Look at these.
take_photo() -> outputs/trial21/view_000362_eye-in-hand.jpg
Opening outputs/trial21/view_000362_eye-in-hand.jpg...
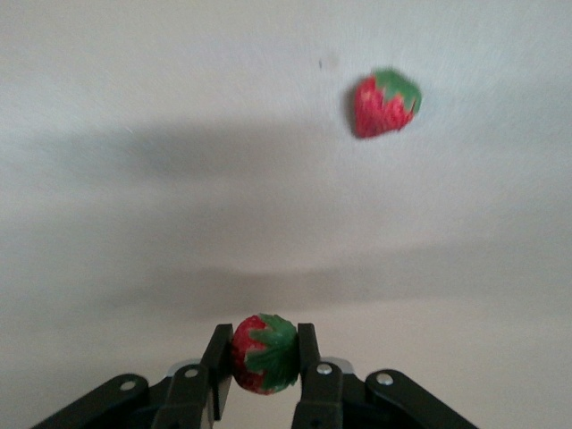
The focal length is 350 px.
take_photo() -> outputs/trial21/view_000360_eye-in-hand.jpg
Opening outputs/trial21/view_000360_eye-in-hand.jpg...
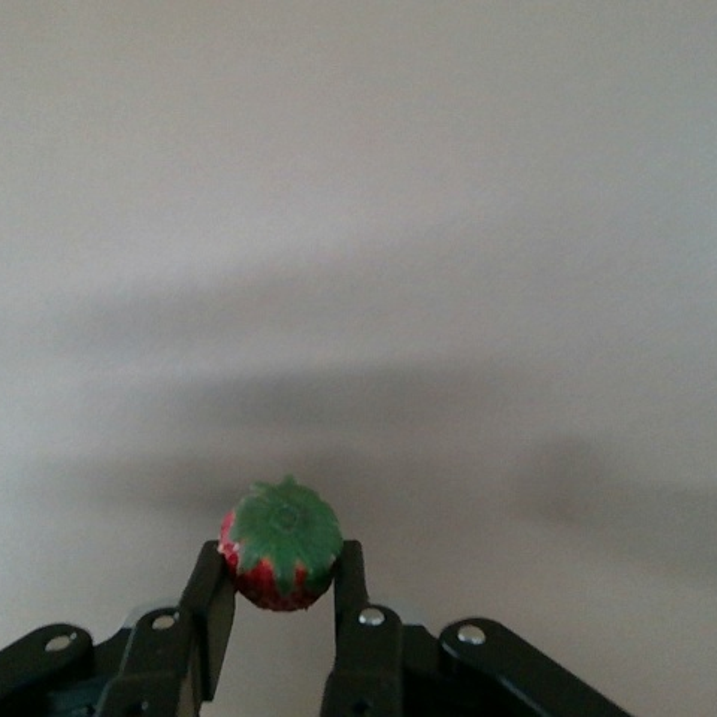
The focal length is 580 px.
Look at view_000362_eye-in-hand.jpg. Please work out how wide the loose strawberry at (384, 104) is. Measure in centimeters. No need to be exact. 3 centimetres.
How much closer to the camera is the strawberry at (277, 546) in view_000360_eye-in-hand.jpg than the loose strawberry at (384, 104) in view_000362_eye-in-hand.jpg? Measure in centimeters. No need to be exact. 2 centimetres.
